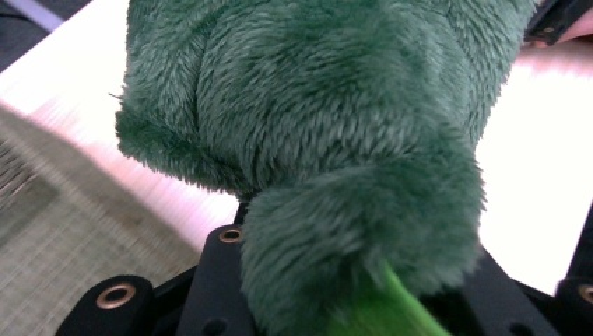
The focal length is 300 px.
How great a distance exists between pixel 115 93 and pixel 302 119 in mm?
342

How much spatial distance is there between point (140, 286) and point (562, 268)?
14.18 inches

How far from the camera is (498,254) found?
0.284 m

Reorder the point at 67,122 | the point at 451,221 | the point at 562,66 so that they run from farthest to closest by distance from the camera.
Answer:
the point at 562,66 → the point at 67,122 → the point at 451,221

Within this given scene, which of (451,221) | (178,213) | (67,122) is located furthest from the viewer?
(67,122)

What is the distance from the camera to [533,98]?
341 mm

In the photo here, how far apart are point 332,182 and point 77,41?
16.73 inches

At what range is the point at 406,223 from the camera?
0.200ft

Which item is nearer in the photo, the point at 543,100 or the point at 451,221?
the point at 451,221

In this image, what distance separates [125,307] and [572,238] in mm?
379

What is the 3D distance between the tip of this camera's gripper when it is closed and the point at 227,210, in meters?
0.196

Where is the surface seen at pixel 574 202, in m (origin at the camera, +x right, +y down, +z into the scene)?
(0.278, 0.034, 0.301)

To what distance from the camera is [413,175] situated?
0.064 m

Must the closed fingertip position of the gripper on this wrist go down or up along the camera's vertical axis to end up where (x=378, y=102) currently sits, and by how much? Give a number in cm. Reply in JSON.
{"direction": "up", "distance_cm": 2.1}

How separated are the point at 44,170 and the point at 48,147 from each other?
0.058 metres

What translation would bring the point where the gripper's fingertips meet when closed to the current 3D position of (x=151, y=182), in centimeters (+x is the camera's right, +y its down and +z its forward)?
(-15.3, 0.7, 18.6)

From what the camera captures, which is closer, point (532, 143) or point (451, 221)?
point (451, 221)

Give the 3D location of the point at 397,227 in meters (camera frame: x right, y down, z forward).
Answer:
(0.020, 0.012, 0.060)

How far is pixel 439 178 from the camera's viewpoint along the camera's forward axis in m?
0.065

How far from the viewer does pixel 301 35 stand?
0.071 m

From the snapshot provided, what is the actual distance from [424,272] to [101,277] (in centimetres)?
29.7

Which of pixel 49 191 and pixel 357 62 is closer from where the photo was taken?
pixel 357 62

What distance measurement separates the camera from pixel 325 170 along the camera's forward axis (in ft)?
0.224

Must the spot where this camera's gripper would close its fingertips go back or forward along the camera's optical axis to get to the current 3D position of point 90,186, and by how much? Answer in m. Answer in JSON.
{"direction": "forward", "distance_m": 0.101}

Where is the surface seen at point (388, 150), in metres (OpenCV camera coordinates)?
(0.020, -0.004, 0.066)

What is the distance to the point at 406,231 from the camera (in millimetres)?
61

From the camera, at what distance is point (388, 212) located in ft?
0.198
